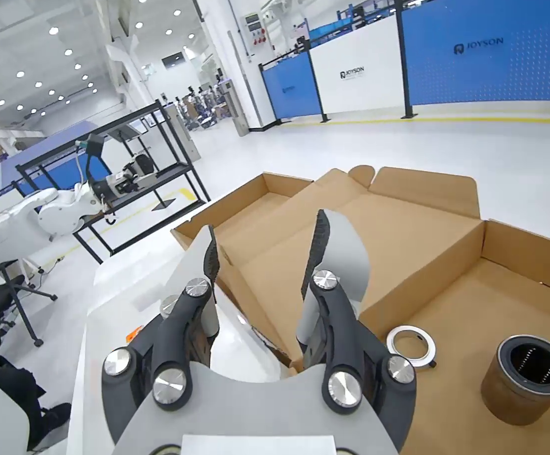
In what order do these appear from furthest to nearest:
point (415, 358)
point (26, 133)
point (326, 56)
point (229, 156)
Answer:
point (26, 133) > point (229, 156) > point (326, 56) > point (415, 358)

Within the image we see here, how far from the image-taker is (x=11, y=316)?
2154mm

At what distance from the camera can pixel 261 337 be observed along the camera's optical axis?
0.246m

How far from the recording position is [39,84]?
4.547 metres

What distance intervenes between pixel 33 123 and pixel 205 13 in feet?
13.987

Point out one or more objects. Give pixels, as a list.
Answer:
- dark cylinder [527, 387]
- ring [413, 342]

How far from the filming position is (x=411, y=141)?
2178mm

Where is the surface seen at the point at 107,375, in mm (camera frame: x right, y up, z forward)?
(-47, -42, 64)

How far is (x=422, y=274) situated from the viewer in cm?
28.9

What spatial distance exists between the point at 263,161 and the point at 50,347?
8.760 feet

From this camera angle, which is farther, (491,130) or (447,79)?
(447,79)

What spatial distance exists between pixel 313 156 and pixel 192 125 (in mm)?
3744

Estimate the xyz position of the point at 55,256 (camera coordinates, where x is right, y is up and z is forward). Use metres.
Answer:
(-2.993, -0.400, 3.097)

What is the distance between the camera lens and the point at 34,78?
4454 mm

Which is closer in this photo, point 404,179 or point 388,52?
point 404,179

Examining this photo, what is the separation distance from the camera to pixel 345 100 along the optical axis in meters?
3.202

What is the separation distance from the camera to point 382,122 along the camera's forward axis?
2.784m

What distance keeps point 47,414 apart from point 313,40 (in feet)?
13.757
